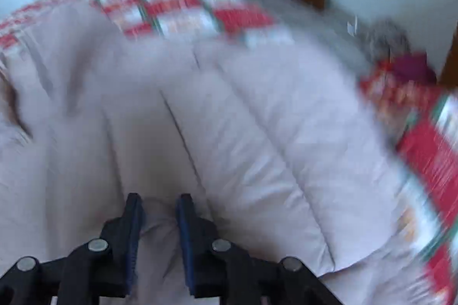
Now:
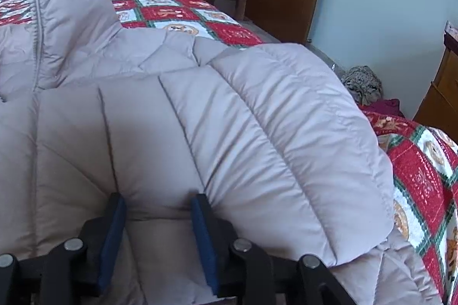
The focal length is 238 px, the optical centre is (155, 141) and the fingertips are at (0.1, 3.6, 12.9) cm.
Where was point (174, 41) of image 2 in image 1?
[174, 49]
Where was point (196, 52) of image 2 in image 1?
[196, 57]
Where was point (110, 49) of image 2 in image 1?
[115, 67]
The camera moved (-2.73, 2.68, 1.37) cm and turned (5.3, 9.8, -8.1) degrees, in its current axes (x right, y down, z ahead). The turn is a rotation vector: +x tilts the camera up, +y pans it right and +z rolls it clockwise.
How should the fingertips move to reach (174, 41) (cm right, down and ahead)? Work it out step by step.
In image 1: (174, 49)
Lens distortion: small
With the camera's turn undone = (174, 49) rotated by (-5.3, -9.8, 8.1) degrees = (144, 74)
Shift in y = 74 - 41 = 33 px
Pixels from centre = 74 - 141 = -67 px
Depth = (focal length × move down - pixels from centre × move ahead) / shift = (238 × 2.68 - (-67) × 1.37) / 33 = (637.84 - (-91.79)) / 33 = 729.63 / 33 = 22.1 cm
Right of the camera ≈ 1.9 cm
Down from the camera ≈ -10.0 cm
Offset = (right, down, depth) - fingertips = (1.9, -10.0, 22.1) - (0.1, 3.6, 12.9) = (1.8, -13.6, 9.2) cm
Between the fingers? no
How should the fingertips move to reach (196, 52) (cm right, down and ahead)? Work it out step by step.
In image 1: (196, 57)
Lens distortion: small
With the camera's turn undone = (196, 57) rotated by (-5.3, -9.8, 8.1) degrees = (164, 86)
Shift in y = 86 - 52 = 34 px
Pixels from centre = 86 - 141 = -55 px
Depth = (focal length × move down - pixels from centre × move ahead) / shift = (238 × 2.68 - (-55) × 1.37) / 34 = (637.84 - (-75.35)) / 34 = 713.19 / 34 = 21.0 cm
Right of the camera ≈ 3.8 cm
Down from the camera ≈ -8.3 cm
Offset = (right, down, depth) - fingertips = (3.8, -8.3, 21.0) - (0.1, 3.6, 12.9) = (3.7, -11.9, 8.1) cm
Between the fingers? no
